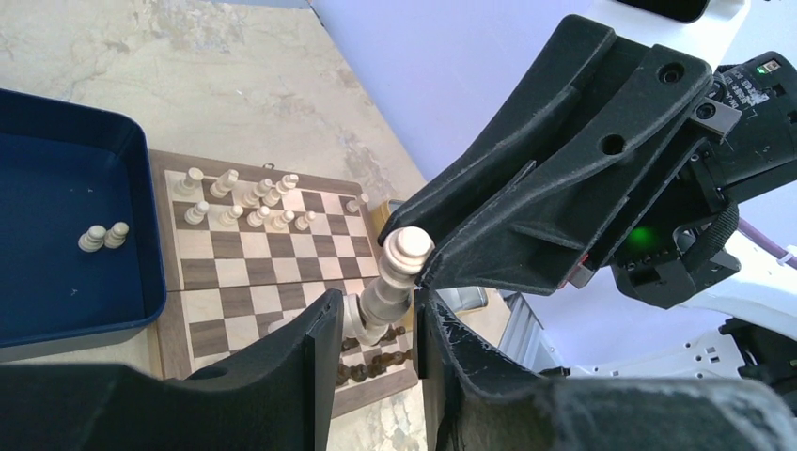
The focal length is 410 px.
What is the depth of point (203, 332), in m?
0.348
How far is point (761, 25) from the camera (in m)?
0.523
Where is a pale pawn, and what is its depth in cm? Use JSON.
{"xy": [195, 213], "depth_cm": 37.4}
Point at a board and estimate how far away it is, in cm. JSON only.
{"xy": [250, 272], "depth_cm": 40.5}
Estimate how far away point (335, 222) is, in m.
0.522
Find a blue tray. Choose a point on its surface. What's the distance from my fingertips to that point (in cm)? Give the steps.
Where the fingertips would meet: pixel (383, 297), depth ≈ 14.8 cm
Blue tray: pixel (81, 298), depth ≈ 31.4 cm
Forward = object depth − fingertip depth = 31.4 − 14.8 = 16.6 cm
Right of the fingertips ≈ -24.6 cm
Down from the fingertips ≈ 2.9 cm
Total distance = √(forward² + right² + down²) = √(16.6² + (-24.6)² + 2.9²) = 29.8 cm
